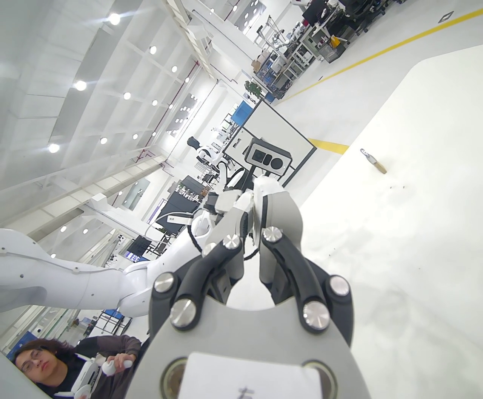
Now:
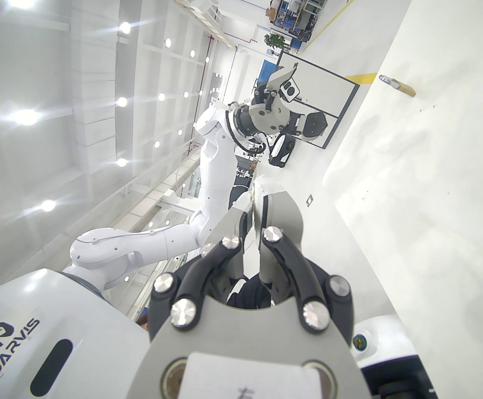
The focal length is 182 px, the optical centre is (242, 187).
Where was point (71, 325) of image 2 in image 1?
out of view
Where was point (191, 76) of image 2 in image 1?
[165, 88]
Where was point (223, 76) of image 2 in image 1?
[198, 100]
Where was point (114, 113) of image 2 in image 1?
[66, 93]
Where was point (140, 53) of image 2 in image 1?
[120, 47]
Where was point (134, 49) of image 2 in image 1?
[115, 41]
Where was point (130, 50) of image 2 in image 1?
[111, 41]
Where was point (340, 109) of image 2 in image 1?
[297, 163]
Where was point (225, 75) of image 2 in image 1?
[200, 100]
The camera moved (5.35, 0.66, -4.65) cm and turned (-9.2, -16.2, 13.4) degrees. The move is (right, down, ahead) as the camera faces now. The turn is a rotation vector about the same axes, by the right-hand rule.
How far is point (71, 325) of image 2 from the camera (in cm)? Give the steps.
Same point in image 1: out of view, so can't triangulate
Depth by eye ≈ 23.1 cm
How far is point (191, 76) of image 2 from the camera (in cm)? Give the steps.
Same point in image 1: (165, 88)
Lens distortion: small
Corrected for the turn = (165, 88) rotated by (9.2, 16.2, -13.4) degrees = (192, 74)
Shift in y = 74 − 76 = -2 px, too small to triangulate
Depth by eye ≈ 514.3 cm
